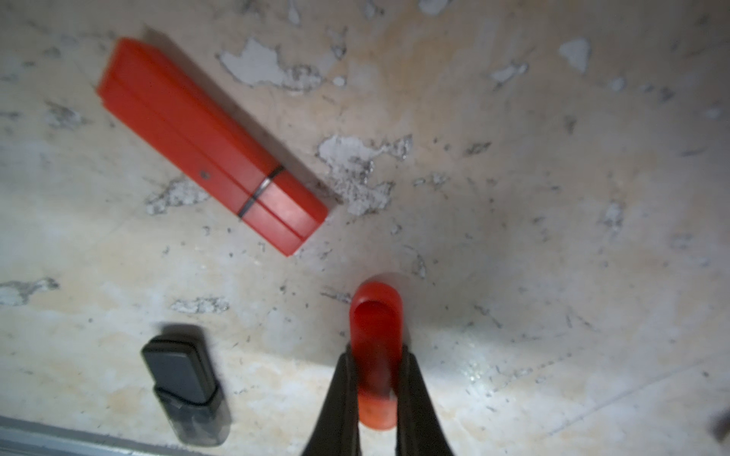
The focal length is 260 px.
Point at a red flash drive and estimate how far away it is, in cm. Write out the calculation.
Pixel: (148, 92)
Edges: (184, 171), (232, 119)
Size in pixels = sqrt((232 - 184)^2 + (171 - 119)^2) = 71 px
True size ≈ 1.6 cm
Distance = focal length * true size / size in pixels = 260 * 1.6 / 71 = 5.9 cm
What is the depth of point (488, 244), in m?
0.076
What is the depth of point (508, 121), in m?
0.063
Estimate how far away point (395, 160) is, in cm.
6.7
